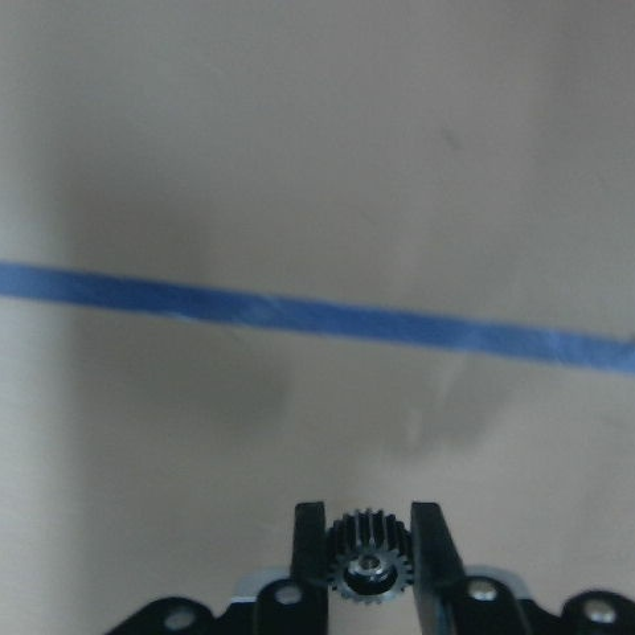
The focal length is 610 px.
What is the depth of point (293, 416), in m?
0.186
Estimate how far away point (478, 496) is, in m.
0.196
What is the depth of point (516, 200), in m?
0.161
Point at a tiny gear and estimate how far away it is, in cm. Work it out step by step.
Position in the image: (371, 569)
Edge pixels: (368, 509), (371, 602)
Span in the image = sqrt((371 - 368)^2 + (602 - 509)^2) = 93 px
Physical span ≈ 2.2 cm
Distance from the camera = focal length * physical span / span in the image = 610 * 2.2 / 93 = 14.4 cm
